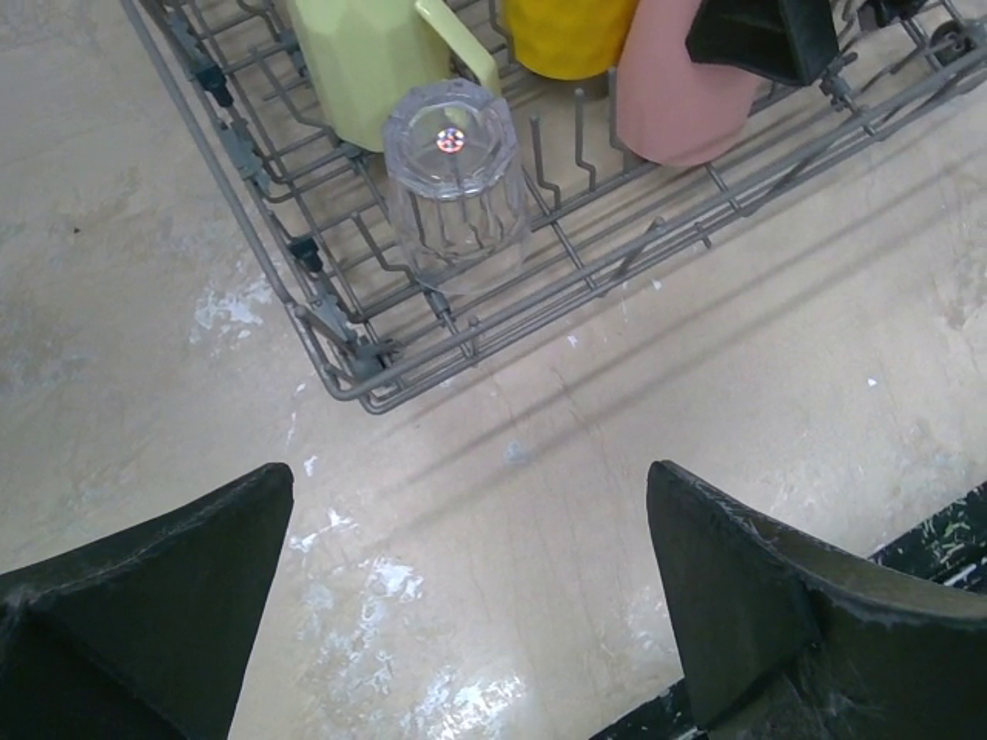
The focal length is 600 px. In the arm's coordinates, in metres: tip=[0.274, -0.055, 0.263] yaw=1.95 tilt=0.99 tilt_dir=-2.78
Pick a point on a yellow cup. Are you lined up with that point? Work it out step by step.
Yellow cup: at (566, 39)
Going straight down, the gripper lands at: (476, 475)
Error right in the picture ≈ 0.053 m
Error up in the picture ≈ 0.252 m
Picture right, in the arm's axes = (cos(yaw), sin(yaw)) = (cos(1.95), sin(1.95)) = (-0.370, 0.929)
Picture up, in the arm's axes = (-sin(yaw), cos(yaw)) = (-0.929, -0.370)
Move = error right × picture right + error up × picture up = 0.053 × (-0.370, 0.929) + 0.252 × (-0.929, -0.370) = (-0.254, -0.044) m
New position = tip + move = (0.274, -0.055) + (-0.254, -0.044) = (0.020, -0.099) m
Distance to move = √((-0.254)² + (-0.044)²) = 0.258 m
Lined up (within 0.02 m)? 0.258 ≥ 0.02, so no
